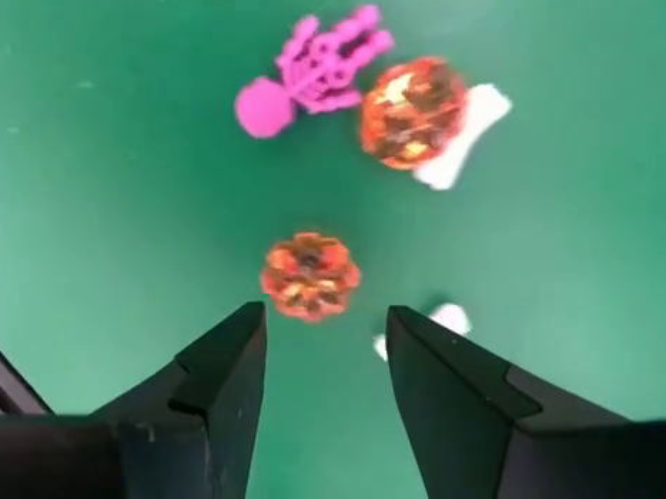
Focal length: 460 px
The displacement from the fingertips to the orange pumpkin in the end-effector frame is 5 mm to the left, 12 mm up and 0 mm back.
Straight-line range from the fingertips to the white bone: 52 mm.
